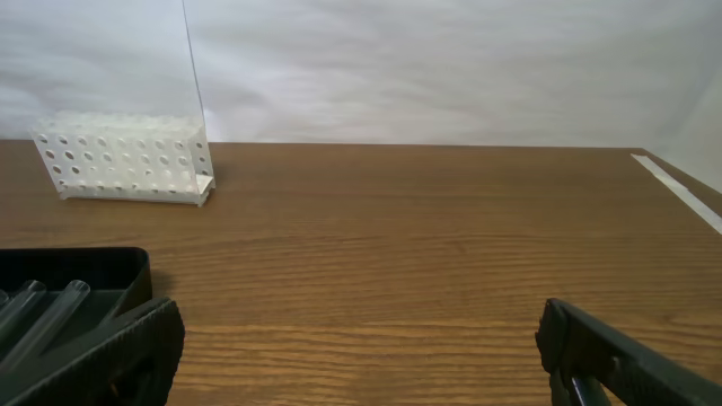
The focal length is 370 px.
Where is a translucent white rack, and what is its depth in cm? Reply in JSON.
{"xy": [116, 156], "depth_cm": 43.0}
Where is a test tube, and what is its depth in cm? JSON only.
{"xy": [49, 325], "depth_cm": 28.6}
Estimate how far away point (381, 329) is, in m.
0.306
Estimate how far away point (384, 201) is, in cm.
48.1
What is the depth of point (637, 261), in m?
0.394
